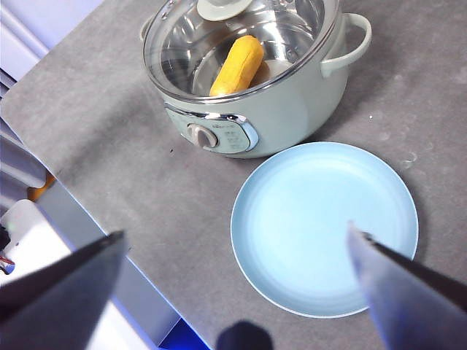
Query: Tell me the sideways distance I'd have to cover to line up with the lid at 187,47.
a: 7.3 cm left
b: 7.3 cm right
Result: a
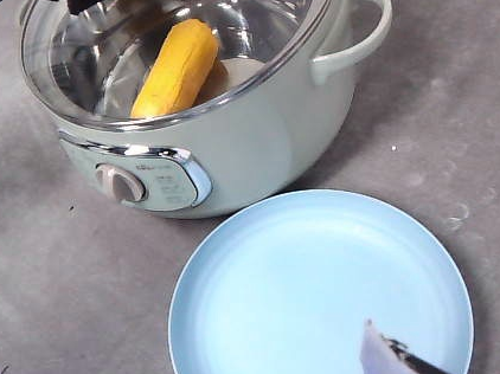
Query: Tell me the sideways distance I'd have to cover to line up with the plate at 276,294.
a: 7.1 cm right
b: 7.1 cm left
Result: a
